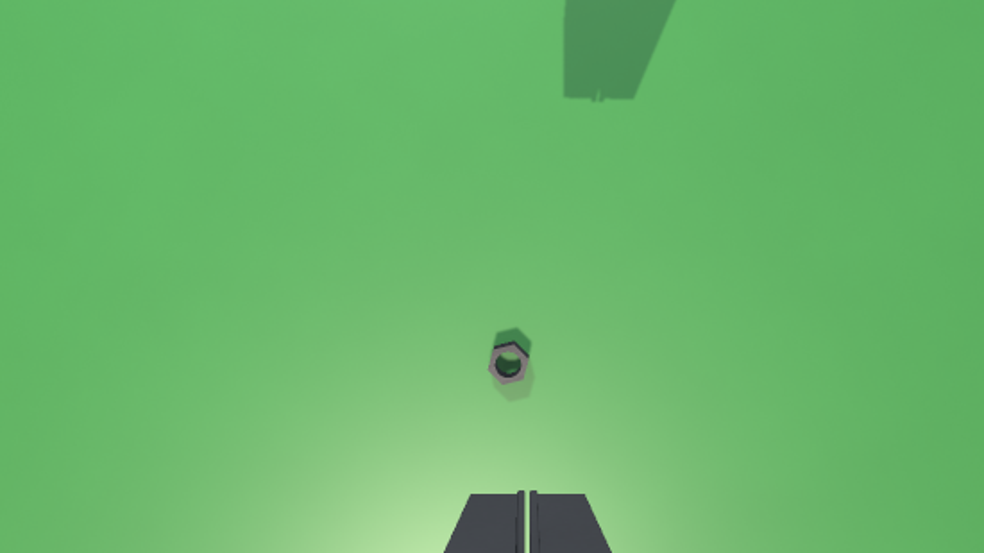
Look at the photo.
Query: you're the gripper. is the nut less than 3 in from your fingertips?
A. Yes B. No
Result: B.
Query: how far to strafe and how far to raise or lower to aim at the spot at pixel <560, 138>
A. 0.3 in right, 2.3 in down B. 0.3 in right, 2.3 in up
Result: B.
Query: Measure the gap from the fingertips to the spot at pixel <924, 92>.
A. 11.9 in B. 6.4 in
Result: B.
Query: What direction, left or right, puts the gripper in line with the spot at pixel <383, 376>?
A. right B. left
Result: B.
